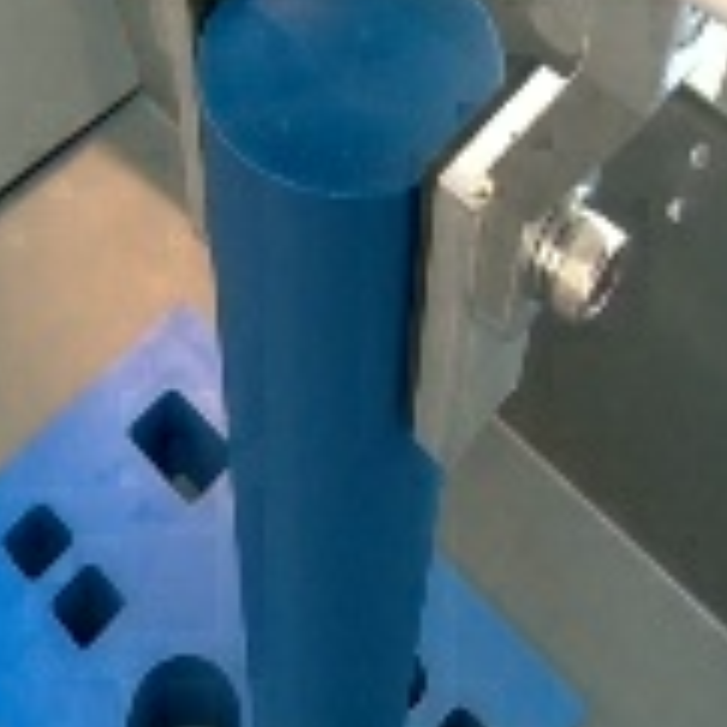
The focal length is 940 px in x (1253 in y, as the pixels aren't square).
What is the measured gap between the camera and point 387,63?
12.4cm

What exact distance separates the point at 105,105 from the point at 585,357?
311mm

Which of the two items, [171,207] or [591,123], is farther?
[171,207]

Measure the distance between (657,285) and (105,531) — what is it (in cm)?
24.5

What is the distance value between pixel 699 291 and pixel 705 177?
0.037 meters

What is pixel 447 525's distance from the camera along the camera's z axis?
1.471ft

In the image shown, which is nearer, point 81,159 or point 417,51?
point 417,51

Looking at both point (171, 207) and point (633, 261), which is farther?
point (171, 207)

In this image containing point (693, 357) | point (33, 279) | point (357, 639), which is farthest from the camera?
point (33, 279)

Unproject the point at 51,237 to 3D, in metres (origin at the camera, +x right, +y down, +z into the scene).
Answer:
(-0.174, -0.053, 0.518)

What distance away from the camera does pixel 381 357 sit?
129 millimetres

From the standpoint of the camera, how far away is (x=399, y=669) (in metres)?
0.185

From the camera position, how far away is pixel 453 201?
0.111 meters

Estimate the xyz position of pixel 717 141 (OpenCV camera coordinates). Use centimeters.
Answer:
(13.5, -6.3, 37.7)

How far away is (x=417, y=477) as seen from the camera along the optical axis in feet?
0.490

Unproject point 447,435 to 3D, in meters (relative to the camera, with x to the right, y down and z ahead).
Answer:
(0.011, 0.008, 0.131)

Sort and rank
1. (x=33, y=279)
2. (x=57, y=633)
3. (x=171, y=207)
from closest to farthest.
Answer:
(x=57, y=633) → (x=33, y=279) → (x=171, y=207)

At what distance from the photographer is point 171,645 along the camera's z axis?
35.0 cm

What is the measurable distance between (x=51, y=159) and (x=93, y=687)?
0.291m

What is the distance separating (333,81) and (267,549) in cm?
6.4

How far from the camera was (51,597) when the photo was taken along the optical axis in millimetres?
355

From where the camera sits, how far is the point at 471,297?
116 mm

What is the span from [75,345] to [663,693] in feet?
1.027
